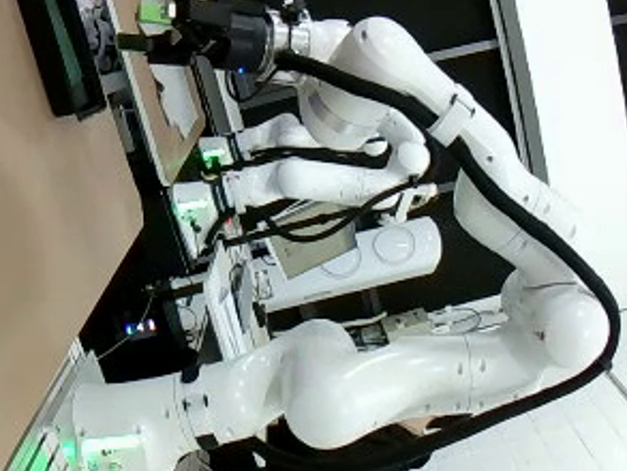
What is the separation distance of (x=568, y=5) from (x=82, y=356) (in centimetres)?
439.9

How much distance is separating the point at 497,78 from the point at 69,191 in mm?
4519

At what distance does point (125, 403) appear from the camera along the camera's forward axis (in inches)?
39.63

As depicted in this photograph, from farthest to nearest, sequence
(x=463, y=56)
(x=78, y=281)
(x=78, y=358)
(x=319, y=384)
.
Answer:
1. (x=463, y=56)
2. (x=78, y=358)
3. (x=319, y=384)
4. (x=78, y=281)

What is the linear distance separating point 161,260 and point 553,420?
293.5cm

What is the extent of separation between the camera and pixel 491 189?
33.66 inches

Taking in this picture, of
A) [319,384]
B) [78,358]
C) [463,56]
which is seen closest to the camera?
[319,384]

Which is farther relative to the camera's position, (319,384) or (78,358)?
(78,358)

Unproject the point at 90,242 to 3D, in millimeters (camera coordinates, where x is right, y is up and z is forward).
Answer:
(-244, -6, 830)

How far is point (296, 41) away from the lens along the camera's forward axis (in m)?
0.928

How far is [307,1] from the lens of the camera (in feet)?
15.622

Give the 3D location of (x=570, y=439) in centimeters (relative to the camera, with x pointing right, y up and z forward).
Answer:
(140.6, -108.6, 396.1)

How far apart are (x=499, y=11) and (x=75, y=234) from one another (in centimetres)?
449.4

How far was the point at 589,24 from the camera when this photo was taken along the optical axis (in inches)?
184.93

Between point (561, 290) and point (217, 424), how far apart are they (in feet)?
1.562

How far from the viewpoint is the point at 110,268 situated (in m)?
0.871

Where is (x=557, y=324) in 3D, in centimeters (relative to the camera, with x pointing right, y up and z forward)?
(29.0, -10.1, 88.7)

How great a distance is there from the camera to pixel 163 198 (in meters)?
1.999

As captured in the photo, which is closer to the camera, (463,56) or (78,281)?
(78,281)

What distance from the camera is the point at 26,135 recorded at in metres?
0.709

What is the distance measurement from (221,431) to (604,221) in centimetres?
460.8

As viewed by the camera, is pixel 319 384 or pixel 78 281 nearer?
pixel 78 281

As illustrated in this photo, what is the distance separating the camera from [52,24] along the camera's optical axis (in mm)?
794
